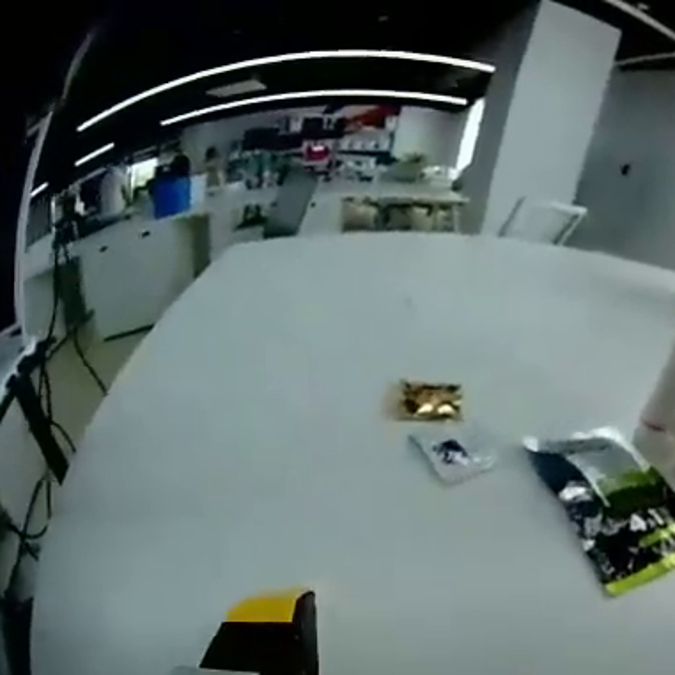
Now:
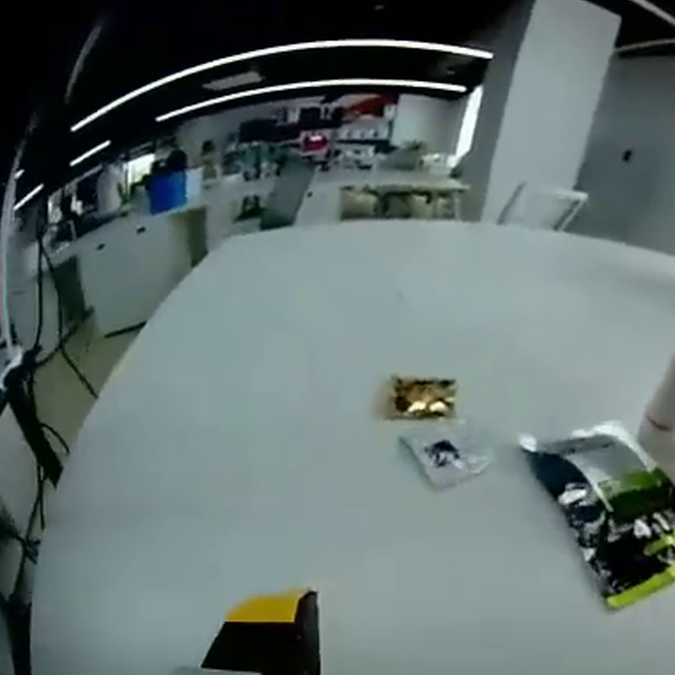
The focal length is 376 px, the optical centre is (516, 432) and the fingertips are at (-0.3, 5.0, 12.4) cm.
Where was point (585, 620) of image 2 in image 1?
[583, 610]
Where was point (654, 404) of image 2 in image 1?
[648, 408]
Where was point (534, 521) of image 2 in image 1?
[535, 517]
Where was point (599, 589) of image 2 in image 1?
[598, 576]
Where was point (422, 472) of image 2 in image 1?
[431, 468]
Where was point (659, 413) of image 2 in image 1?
[654, 416]
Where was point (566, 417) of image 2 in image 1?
[565, 421]
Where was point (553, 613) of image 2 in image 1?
[552, 605]
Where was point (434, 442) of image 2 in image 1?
[442, 442]
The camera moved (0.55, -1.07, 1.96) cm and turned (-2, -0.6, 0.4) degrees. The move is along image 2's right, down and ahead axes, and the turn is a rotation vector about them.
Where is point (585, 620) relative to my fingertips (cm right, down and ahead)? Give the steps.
Match in image 1: (583, 610)
Lens distortion: too large to triangulate
Depth ≈ 21.0 cm
Right of the camera ≈ 4.3 cm
Down from the camera ≈ 11.7 cm
Offset = (right, down, depth) − fingertips = (4.3, 11.7, 21.0) − (-0.3, 5.0, 12.4) = (4.6, 6.7, 8.6) cm
Is that point where the fingertips would close? no
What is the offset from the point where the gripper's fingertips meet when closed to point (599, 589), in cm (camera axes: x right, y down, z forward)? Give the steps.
Match in image 1: (598, 576)
Lens distortion: noticeable, but triangulation still works here
Without the rotation = (598, 576) rotated by (2, 0.6, -0.4) degrees = (602, 561)
Disparity in y = 561 − 589 = -28 px
Pixels from centre = 561 − 432 = 129 px
Depth = (focal length × move down − pixels from centre × move ahead) ÷ disparity = (376 × (-1.07) − 129 × 1.96) ÷ (-28) = (-402.32 − 252.84) ÷ (-28) = -655.16 ÷ (-28) = 23.4 cm
Right of the camera ≈ 5.6 cm
Down from the camera ≈ 10.5 cm
Offset = (right, down, depth) − fingertips = (5.6, 10.5, 23.4) − (-0.3, 5.0, 12.4) = (5.9, 5.5, 11.0) cm
Is that point where the fingertips would close? no
